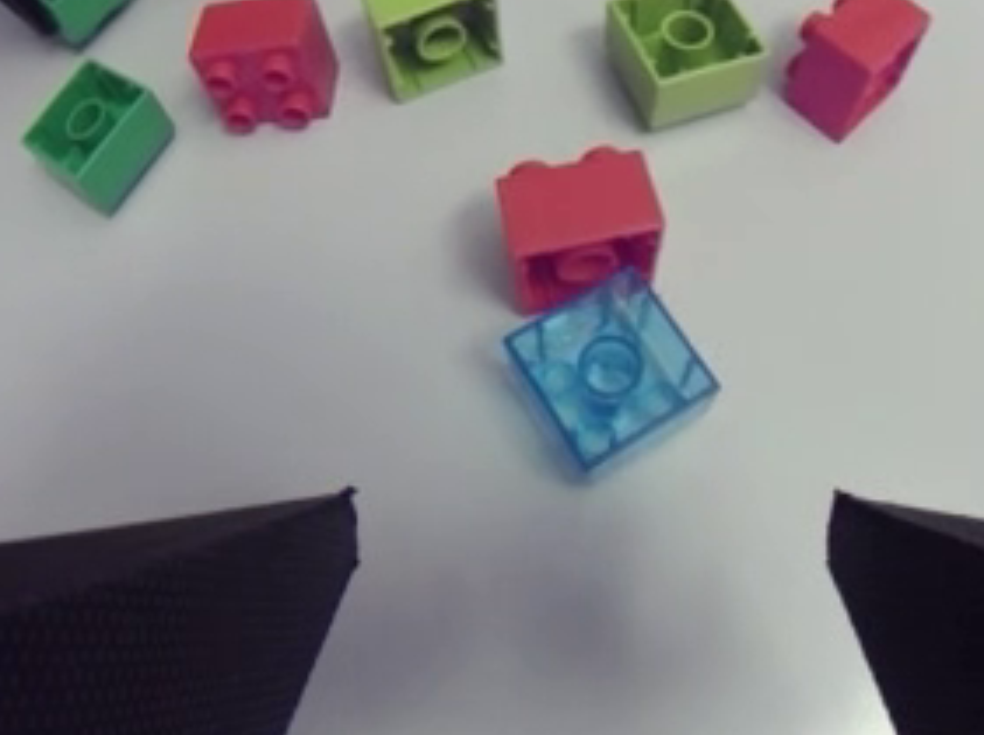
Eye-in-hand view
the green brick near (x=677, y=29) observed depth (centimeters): 19.6
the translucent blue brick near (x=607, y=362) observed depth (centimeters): 15.7
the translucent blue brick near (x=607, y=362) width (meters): 0.031
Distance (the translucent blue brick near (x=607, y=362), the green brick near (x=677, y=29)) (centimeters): 9.3
